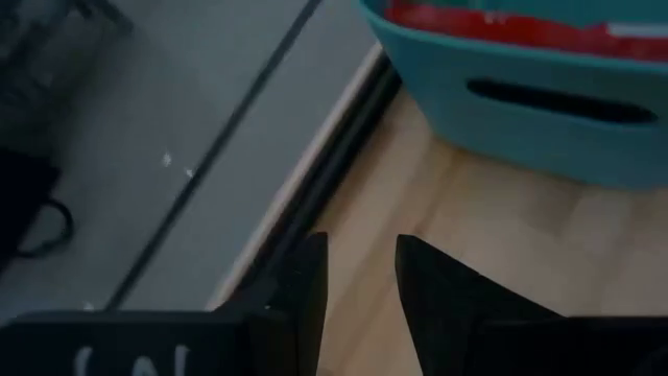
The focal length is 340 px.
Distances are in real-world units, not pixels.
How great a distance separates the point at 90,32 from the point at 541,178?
9.493ft

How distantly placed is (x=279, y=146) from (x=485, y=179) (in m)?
1.250

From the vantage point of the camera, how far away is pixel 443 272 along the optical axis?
0.252 ft

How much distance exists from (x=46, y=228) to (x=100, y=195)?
0.381 meters

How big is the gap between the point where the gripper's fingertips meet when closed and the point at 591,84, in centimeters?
9.8

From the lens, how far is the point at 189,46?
1.841m

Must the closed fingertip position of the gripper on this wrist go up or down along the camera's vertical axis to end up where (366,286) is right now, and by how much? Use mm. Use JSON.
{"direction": "down", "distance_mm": 41}

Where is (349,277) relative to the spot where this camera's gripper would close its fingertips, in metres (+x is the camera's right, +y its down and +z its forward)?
(-0.002, 0.037, 0.111)

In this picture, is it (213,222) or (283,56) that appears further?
(283,56)

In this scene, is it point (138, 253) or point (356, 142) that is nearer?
point (356, 142)

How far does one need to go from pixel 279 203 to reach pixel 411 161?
9.7 centimetres

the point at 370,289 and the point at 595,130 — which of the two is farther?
the point at 370,289

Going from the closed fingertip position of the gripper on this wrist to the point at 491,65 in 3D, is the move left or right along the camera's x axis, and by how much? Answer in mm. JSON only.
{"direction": "right", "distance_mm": 49}

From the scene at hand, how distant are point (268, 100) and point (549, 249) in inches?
57.16

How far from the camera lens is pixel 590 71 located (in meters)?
0.113

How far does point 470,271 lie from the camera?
78 mm

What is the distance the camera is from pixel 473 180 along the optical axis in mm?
212

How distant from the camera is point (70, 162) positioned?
6.139 feet

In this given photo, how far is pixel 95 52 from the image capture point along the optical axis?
2142 mm

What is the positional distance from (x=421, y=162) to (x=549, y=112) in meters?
0.097

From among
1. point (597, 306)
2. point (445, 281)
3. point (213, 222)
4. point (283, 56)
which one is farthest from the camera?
point (283, 56)

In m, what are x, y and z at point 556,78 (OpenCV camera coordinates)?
(0.081, -0.041, 0.122)

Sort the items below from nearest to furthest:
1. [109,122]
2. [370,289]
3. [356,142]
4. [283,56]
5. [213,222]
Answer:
[370,289] → [356,142] → [213,222] → [283,56] → [109,122]

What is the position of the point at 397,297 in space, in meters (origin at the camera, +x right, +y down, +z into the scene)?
(0.037, 0.064, 0.205)

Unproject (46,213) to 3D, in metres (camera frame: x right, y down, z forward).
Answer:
(-1.556, 0.119, 1.794)

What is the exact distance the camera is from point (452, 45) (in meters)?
0.126

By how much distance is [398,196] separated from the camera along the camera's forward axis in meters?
0.227
